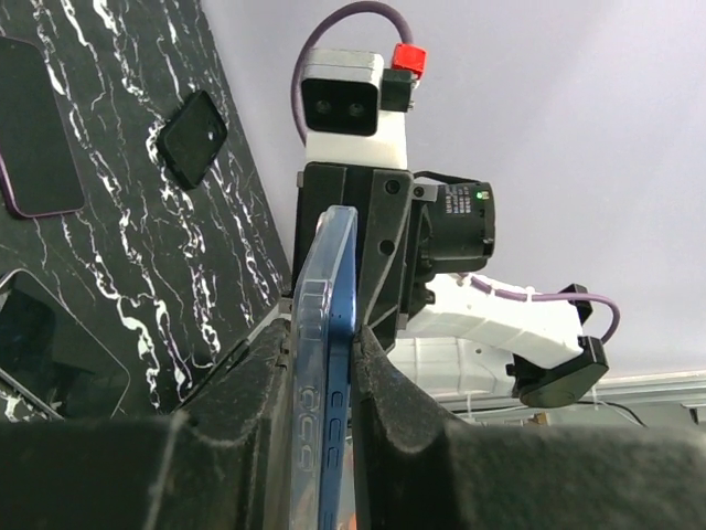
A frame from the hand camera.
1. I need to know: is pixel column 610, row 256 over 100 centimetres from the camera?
No.
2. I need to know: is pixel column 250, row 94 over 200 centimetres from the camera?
No.
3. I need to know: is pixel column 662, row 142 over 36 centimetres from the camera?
Yes.
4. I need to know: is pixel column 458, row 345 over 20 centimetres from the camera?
Yes.
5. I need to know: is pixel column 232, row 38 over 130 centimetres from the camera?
No.
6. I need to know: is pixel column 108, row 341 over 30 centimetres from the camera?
Yes.
